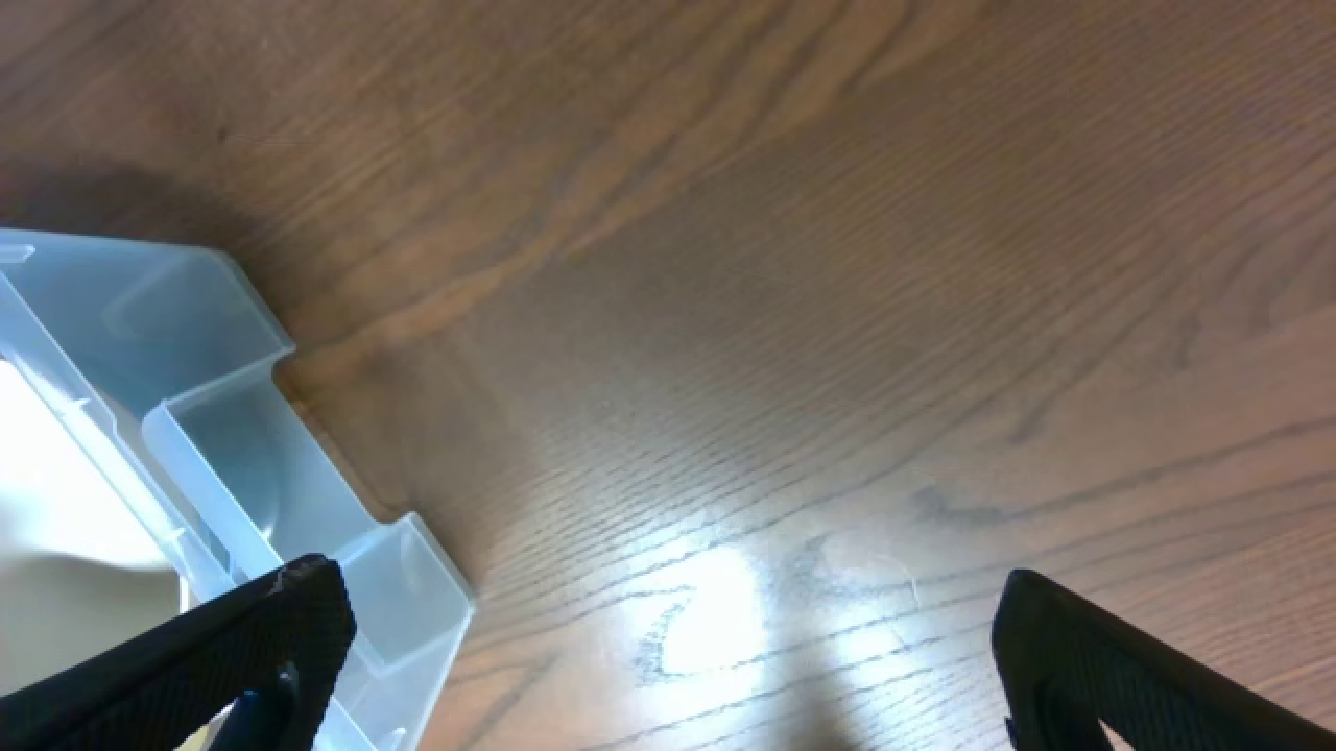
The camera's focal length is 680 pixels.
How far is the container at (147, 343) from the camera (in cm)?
27.6
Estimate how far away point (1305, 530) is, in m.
0.313
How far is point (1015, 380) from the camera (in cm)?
31.2
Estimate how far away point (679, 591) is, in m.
0.349
